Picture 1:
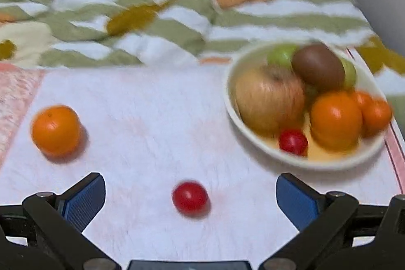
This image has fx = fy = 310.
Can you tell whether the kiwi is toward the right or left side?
right

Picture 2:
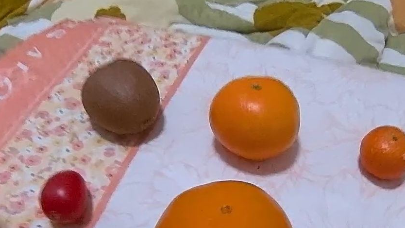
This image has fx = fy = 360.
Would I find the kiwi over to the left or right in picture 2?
left

